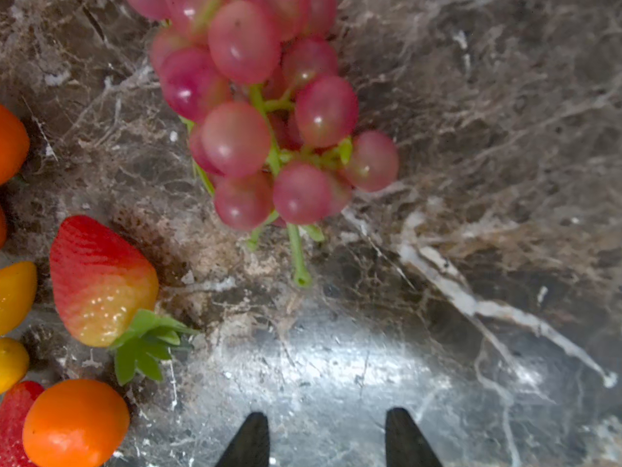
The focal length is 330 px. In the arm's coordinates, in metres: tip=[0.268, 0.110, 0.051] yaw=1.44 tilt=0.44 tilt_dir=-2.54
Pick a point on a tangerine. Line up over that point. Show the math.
Tangerine: pixel (76, 423)
Where the gripper would land: (355, 358)
Gap right in the image: about -0.119 m
Gap up in the image: about -0.033 m
Image right, in the arm's axes = (cos(yaw), sin(yaw)) = (cos(1.44), sin(1.44)) = (0.130, 0.991)
Image up, in the arm's axes = (-sin(yaw), cos(yaw)) = (-0.991, 0.130)
Move = gap right * image right + gap up * image up = -0.119 * (0.130, 0.991) + (-0.033) * (-0.991, 0.130) = (0.017, -0.122) m
Target = tip + move = (0.268, 0.110) + (0.017, -0.122) = (0.285, -0.012) m
Length of the move = sqrt(0.017^2 + (-0.122)^2) = 0.123 m
Lined up already (within 0.02 m)? 0.123 >= 0.02, so no
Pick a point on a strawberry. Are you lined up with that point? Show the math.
Strawberry: pixel (105, 285)
Where the gripper would land: (355, 358)
Gap right in the image: about -0.091 m
Gap up in the image: about 0.029 m
Image right, in the arm's axes = (cos(yaw), sin(yaw)) = (cos(1.44), sin(1.44)) = (0.130, 0.991)
Image up, in the arm's axes = (-sin(yaw), cos(yaw)) = (-0.991, 0.130)
Move = gap right * image right + gap up * image up = -0.091 * (0.130, 0.991) + 0.029 * (-0.991, 0.130) = (-0.041, -0.086) m
Target = tip + move = (0.268, 0.110) + (-0.041, -0.086) = (0.227, 0.024) m
Length of the move = sqrt((-0.041)^2 + (-0.086)^2) = 0.095 m
Lined up (within 0.02 m)? 0.095 >= 0.02, so no
